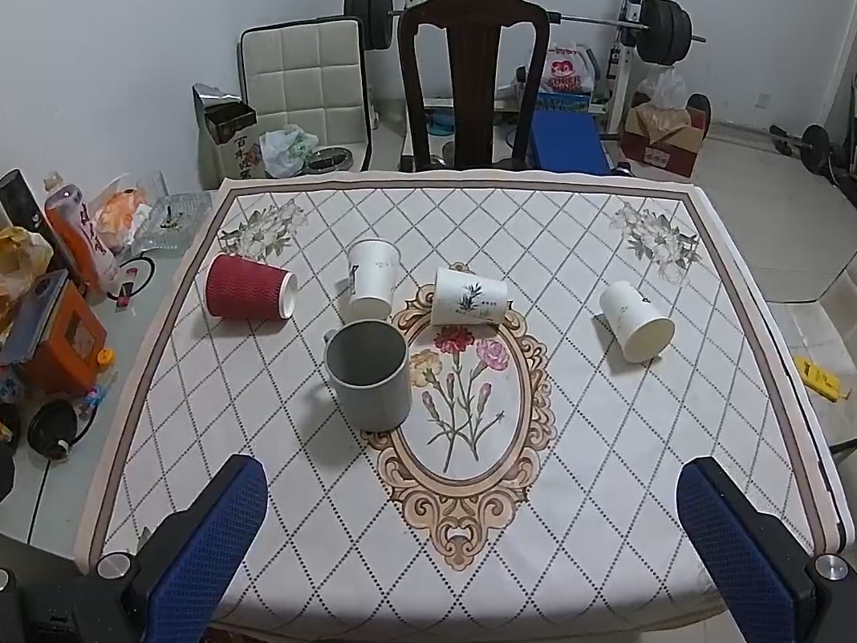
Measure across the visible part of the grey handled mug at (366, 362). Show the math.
Actual size ≈ 11.7 cm
Edge pixels: (363, 320), (373, 431)
Apparent size = sqrt((373 - 363)^2 + (431 - 320)^2) = 111 px
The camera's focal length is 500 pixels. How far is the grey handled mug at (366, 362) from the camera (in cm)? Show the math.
Depth = focal length * actual size / apparent size = 500 * 11.7 / 111 = 52.7 cm
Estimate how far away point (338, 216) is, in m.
0.763
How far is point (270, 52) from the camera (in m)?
1.283
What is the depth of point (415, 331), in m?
0.614
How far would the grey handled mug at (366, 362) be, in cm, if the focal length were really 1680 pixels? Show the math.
Depth = focal length * actual size / apparent size = 1680 * 11.7 / 111 = 177.1 cm
